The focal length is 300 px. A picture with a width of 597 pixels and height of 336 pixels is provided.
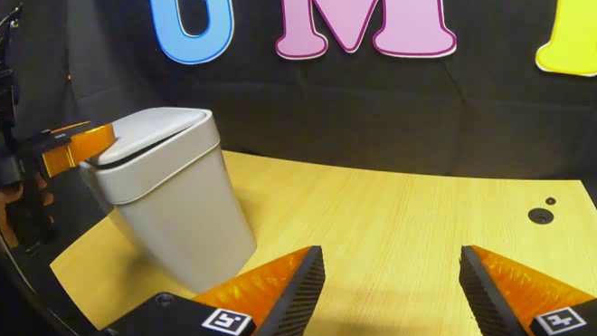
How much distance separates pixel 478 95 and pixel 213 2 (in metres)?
0.615

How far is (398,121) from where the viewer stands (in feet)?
1.837

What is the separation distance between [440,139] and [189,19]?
67.9 cm

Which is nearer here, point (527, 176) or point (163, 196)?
point (163, 196)

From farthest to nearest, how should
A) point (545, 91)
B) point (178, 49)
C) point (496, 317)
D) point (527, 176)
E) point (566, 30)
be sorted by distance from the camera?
point (178, 49) → point (527, 176) → point (545, 91) → point (566, 30) → point (496, 317)

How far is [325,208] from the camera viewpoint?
23.53 inches

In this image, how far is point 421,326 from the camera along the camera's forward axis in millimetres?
322

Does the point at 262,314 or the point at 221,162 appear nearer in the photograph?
the point at 262,314

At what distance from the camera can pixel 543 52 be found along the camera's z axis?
32.2cm

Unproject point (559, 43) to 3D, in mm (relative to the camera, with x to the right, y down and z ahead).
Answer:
(436, -236, 296)

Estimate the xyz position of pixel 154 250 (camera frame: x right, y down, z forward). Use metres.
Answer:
(-0.202, 0.128, 0.342)

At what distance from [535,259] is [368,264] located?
11.38 inches

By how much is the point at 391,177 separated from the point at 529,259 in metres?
0.375

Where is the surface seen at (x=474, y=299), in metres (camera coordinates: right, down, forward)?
(0.073, 0.073, 0.102)

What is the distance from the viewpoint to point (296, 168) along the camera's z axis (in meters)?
0.756

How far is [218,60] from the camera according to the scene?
0.648 metres

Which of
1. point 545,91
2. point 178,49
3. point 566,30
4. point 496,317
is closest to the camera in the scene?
point 496,317

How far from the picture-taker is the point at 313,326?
0.364m

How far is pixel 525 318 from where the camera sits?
0.206 ft

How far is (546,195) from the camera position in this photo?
45.5cm

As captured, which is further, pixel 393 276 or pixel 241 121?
pixel 241 121

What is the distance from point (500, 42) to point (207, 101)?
727 mm

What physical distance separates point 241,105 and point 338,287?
53.1cm
